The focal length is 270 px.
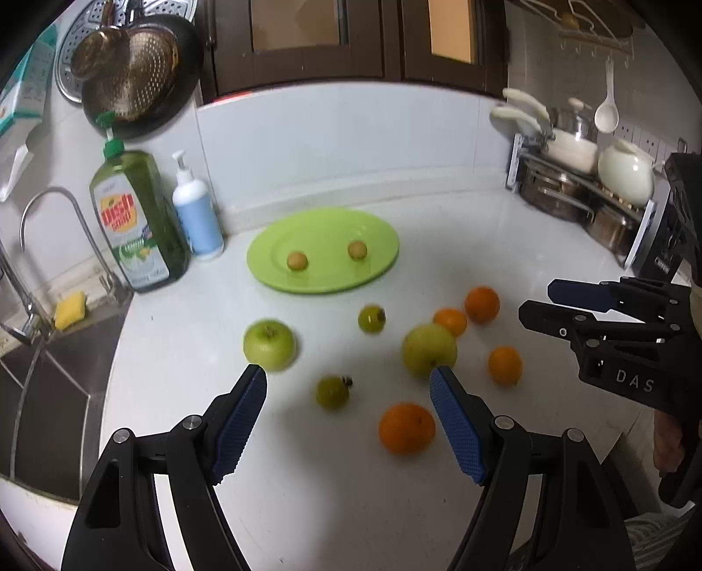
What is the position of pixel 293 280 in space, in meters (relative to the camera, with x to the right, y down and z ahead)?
(-0.067, -0.022, 0.332)

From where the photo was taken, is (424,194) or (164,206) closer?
(164,206)

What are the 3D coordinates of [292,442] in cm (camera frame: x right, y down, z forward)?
(-4.6, 11.9, 19.6)

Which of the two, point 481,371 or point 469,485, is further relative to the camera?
point 481,371

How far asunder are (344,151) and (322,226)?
16.0cm

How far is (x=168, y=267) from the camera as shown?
13.65 inches

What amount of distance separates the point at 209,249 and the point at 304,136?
0.26 meters

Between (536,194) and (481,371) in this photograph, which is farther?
(536,194)

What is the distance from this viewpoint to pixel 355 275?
334 millimetres

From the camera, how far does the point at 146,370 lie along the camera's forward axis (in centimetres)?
24.6

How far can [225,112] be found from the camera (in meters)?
0.33

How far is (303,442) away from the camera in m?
0.20

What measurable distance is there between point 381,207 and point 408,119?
0.650ft

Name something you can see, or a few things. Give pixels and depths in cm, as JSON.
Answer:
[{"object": "white tabletop", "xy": [306, 483], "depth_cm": 17.0}, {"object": "green plate", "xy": [377, 233], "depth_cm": 40.5}]

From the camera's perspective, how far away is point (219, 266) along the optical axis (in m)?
0.39

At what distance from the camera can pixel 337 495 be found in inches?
6.42

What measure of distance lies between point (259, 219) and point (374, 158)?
0.25 m

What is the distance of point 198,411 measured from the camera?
8.44 inches
